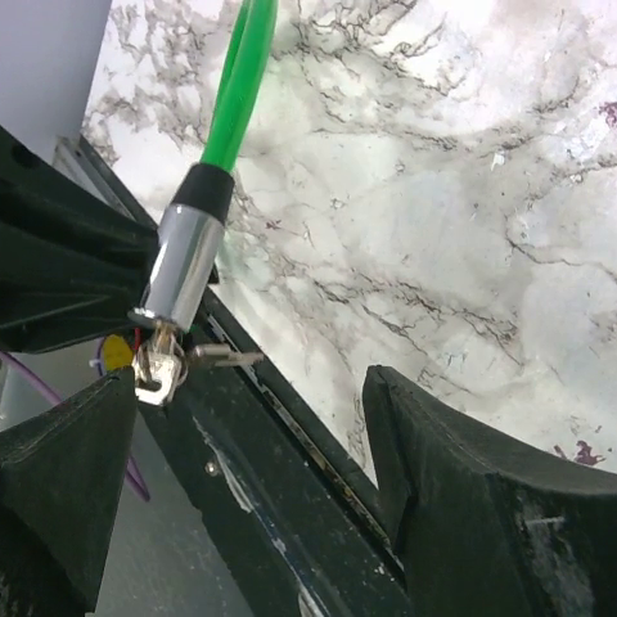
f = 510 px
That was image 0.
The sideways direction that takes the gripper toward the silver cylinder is left.
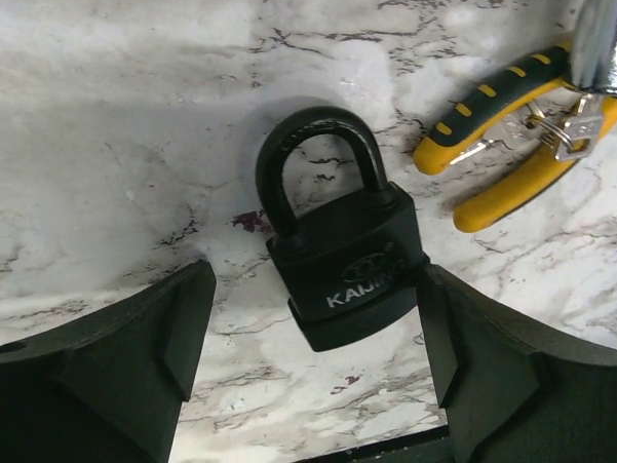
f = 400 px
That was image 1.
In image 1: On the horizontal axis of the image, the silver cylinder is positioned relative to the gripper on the right.
